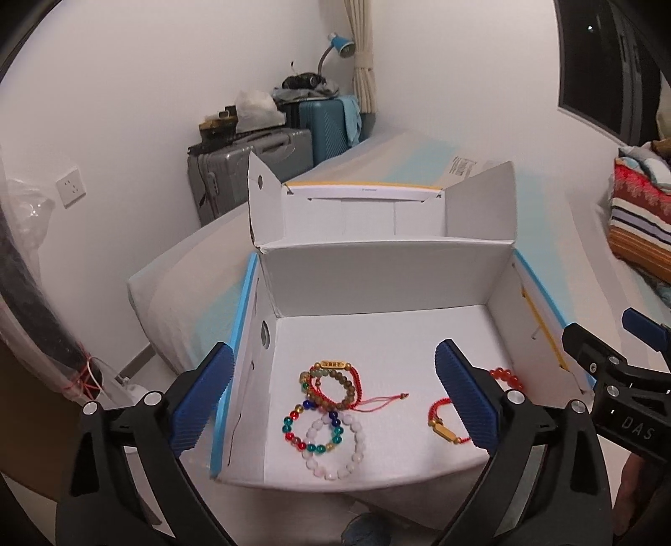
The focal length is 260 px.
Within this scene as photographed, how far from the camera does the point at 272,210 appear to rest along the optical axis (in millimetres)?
390

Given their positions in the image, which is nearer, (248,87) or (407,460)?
(407,460)

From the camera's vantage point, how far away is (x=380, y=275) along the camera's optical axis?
0.313m

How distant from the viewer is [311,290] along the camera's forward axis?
1.056ft

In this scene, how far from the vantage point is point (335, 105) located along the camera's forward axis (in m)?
0.964

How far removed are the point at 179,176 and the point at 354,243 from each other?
0.841m

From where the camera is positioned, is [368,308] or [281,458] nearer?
[281,458]

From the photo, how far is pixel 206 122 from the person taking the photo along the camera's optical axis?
735 mm

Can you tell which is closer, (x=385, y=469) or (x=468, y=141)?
(x=385, y=469)

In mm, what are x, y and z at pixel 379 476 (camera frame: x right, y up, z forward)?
(46, -203, 200)

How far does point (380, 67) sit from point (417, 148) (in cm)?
52.1

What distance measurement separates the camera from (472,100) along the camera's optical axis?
2.947ft

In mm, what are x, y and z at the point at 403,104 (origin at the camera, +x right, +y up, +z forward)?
(366, 891, 1096)

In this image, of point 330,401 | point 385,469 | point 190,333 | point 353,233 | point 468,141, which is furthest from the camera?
point 468,141

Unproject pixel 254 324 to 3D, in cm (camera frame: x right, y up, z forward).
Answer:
(-7.9, -4.8, 24.5)

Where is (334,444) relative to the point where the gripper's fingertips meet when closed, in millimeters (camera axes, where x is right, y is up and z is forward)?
(2, -139, 95)

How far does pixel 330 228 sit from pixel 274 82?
944 millimetres

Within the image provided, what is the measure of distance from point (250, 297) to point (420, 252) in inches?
7.70

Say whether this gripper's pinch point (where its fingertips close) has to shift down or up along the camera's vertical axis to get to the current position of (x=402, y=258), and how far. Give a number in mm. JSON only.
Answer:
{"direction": "up", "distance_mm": 56}

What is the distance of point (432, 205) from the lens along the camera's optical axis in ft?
1.651

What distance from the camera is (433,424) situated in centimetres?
23.5

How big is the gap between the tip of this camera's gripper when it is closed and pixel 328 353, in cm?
19.3

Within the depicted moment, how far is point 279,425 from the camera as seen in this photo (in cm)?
24.5

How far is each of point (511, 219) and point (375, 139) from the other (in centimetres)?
104.0

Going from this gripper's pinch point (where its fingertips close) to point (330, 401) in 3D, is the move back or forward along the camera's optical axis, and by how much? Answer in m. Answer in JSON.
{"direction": "forward", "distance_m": 0.128}

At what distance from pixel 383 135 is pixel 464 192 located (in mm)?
943

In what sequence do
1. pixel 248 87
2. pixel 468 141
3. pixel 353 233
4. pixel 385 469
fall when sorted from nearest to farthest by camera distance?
1. pixel 385 469
2. pixel 353 233
3. pixel 248 87
4. pixel 468 141
